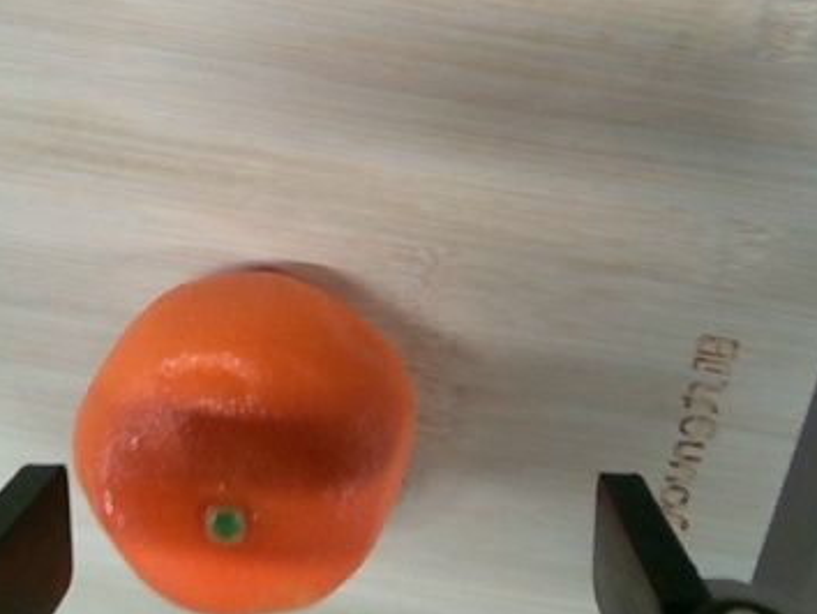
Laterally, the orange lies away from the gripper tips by 18 mm left.
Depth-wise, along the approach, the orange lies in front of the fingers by 15 mm.
